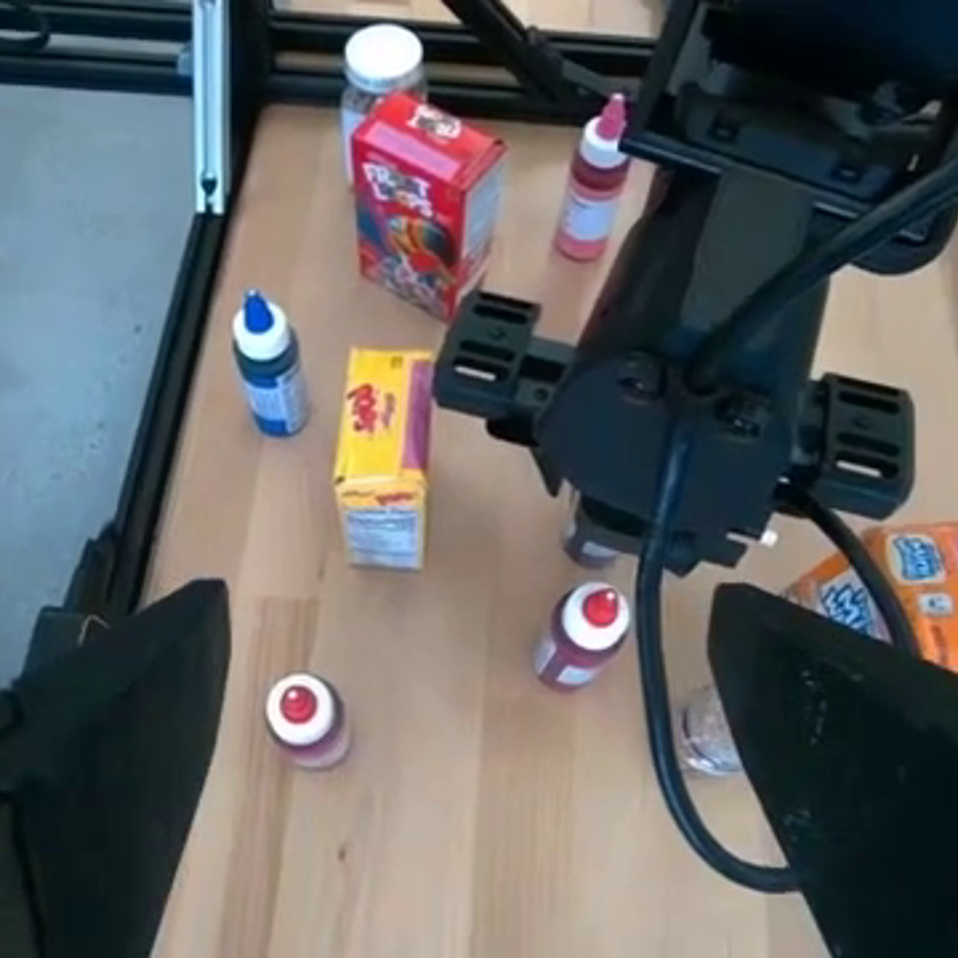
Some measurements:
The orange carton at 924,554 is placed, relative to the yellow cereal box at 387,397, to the right in this shot.
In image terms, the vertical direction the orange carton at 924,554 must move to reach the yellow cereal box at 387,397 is up.
